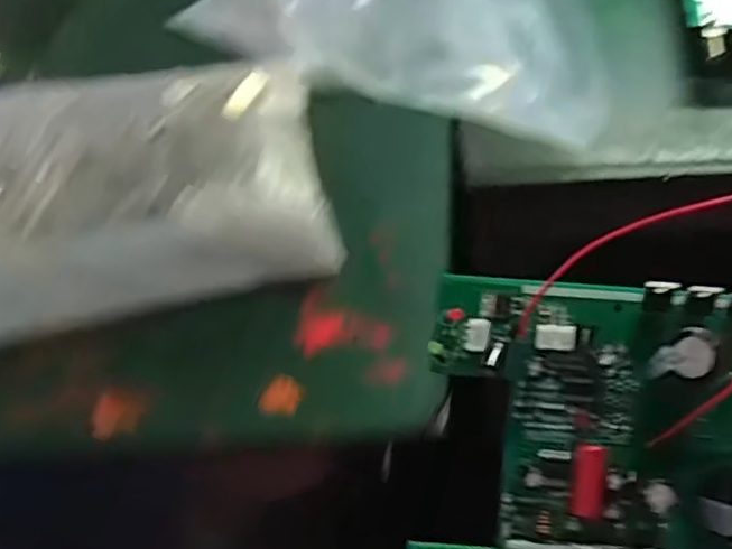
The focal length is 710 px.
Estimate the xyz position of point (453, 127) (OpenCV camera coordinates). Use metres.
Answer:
(0.057, -0.092, 0.442)

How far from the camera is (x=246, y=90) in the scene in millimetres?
456

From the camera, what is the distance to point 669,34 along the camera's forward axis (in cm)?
53.9

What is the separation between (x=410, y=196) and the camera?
426 millimetres

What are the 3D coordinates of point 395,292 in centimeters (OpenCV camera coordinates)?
(1.9, 1.0, 37.9)

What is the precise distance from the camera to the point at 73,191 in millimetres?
409

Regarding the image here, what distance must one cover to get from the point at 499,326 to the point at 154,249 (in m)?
0.22

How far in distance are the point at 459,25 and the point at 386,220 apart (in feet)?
0.82

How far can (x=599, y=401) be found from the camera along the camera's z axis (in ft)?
0.74

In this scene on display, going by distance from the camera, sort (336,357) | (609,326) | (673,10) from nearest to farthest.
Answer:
(609,326) → (336,357) → (673,10)

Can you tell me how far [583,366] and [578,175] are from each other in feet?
0.75

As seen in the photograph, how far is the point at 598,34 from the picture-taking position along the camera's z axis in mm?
567

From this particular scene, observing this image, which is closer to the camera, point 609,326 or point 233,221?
point 609,326

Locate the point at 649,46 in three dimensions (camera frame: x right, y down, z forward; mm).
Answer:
(234, -189, 546)

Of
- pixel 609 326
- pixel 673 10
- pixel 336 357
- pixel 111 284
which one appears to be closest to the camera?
pixel 609 326

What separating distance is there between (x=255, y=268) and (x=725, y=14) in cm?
35.3

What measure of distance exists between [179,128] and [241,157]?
0.04 meters

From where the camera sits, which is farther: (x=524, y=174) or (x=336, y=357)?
(x=524, y=174)

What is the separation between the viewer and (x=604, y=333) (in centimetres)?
23.0

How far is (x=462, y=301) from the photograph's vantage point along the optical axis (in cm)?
24.6

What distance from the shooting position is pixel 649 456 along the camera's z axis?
0.22 metres

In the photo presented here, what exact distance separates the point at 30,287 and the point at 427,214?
0.20 m
